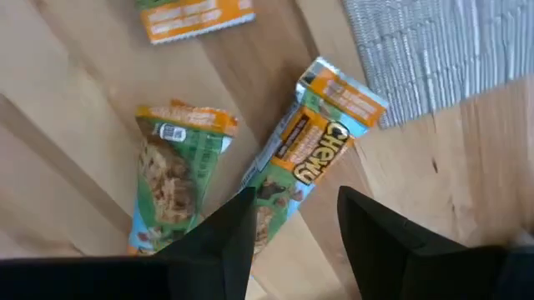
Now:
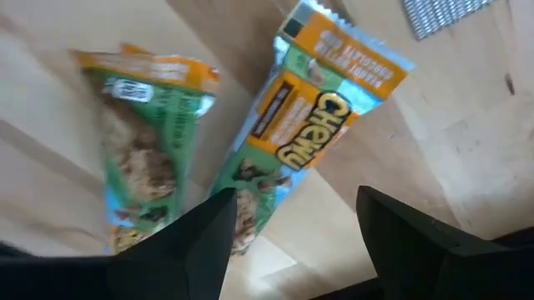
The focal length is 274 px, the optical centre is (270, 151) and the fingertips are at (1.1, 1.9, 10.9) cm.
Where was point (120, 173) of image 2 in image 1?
[152, 198]
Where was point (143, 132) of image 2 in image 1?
[176, 164]
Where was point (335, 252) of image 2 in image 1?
[301, 287]
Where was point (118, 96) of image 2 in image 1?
[161, 136]
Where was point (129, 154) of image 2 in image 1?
[163, 182]
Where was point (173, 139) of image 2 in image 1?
[199, 170]
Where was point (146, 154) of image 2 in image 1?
[175, 182]
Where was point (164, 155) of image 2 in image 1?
[190, 183]
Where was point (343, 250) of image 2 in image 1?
[308, 285]
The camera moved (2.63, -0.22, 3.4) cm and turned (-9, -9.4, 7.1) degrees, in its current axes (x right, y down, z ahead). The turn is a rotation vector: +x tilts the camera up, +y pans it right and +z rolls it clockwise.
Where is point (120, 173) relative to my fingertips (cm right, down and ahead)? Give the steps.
In image 1: (152, 198)
Lens distortion: small
Corrected for the turn = (152, 198) rotated by (9, 9.4, -7.1) degrees = (207, 164)
Shift in x = 207 - 120 = 87 px
Pixels from centre = 207 - 270 = -63 px
Depth = (focal length × move right - pixels from centre × move ahead) / shift = (274 × 2.63 - (-63) × 3.4) / 87 = (720.62 - (-214.2)) / 87 = 934.82 / 87 = 10.7 cm
Right of the camera = (x - centre x) × depth / focal length = (120 - 270) × 10.7 / 274 = -5.9 cm
Down from the camera = (y - centre y) × depth / focal length = (173 - 151) × 10.7 / 274 = 0.9 cm
From the fingertips = (right, down, depth) - fingertips = (-5.9, 0.9, 10.7) - (1.1, 1.9, 10.9) = (-7.0, -1.0, -0.2) cm
Between the fingers? no
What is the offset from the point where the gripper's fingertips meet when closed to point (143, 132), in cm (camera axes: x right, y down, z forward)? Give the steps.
In image 1: (176, 164)
Lens distortion: small
Corrected for the turn = (176, 164) rotated by (9, 9.4, -7.1) degrees = (223, 130)
Shift in x = 223 - 143 = 80 px
Pixels from centre = 223 - 270 = -47 px
Depth = (focal length × move right - pixels from centre × move ahead) / shift = (274 × 2.63 - (-47) × 3.4) / 80 = (720.62 - (-159.8)) / 80 = 880.42 / 80 = 11.0 cm
Right of the camera = (x - centre x) × depth / focal length = (143 - 270) × 11.0 / 274 = -5.1 cm
Down from the camera = (y - centre y) × depth / focal length = (132 - 151) × 11.0 / 274 = -0.8 cm
From the fingertips = (right, down, depth) - fingertips = (-5.1, -0.8, 11.0) - (1.1, 1.9, 10.9) = (-6.2, -2.7, 0.1) cm
Between the fingers? no
